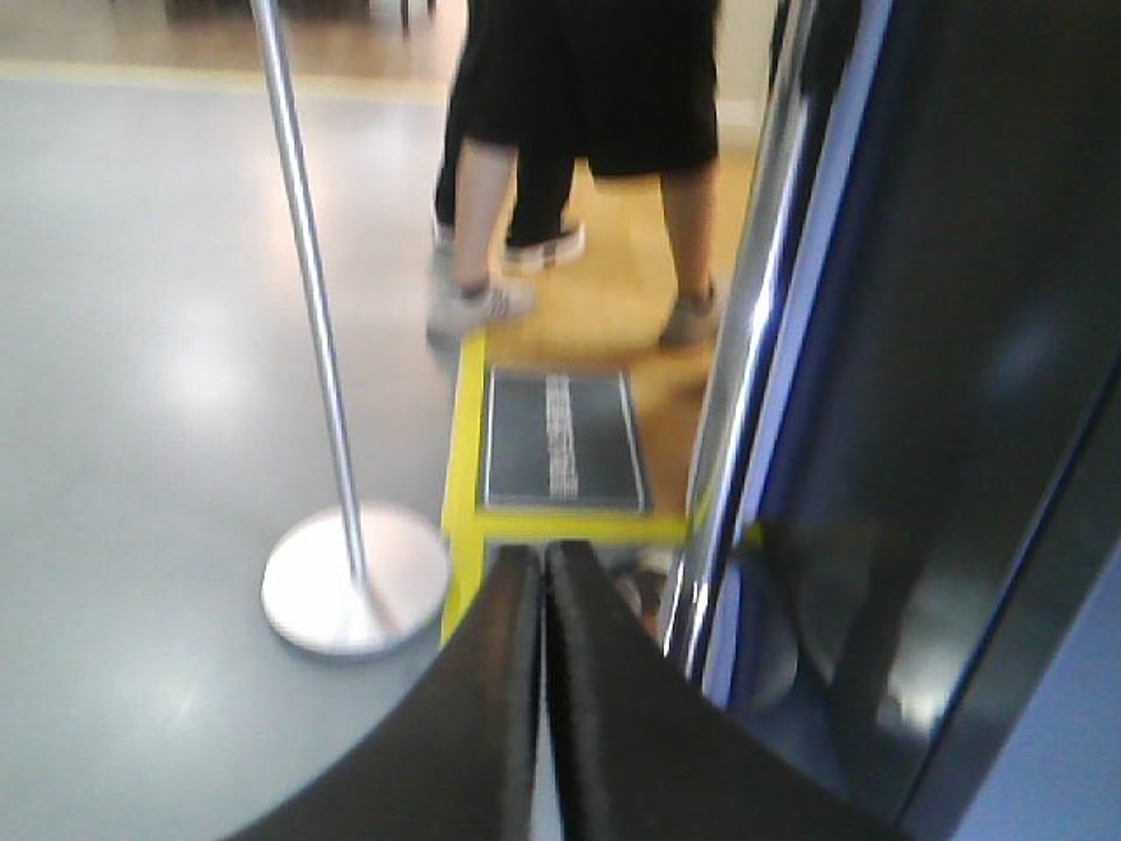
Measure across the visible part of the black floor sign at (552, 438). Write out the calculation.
Real size ≈ 28.5 cm
Edge pixels: (484, 436), (636, 441)
Apparent size = √((636 − 484)² + (441 − 436)²) = 152 px
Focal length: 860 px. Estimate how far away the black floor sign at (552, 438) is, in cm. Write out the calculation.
Distance from the camera = focal length × real size / apparent size = 860 × 28.5 / 152 = 161.2 cm
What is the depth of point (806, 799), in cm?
6.2
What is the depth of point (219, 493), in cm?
146.3
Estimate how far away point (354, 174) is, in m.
2.63
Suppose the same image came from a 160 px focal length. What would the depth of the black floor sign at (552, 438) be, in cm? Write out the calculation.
Distance from the camera = focal length × real size / apparent size = 160 × 28.5 / 152 = 30.0 cm
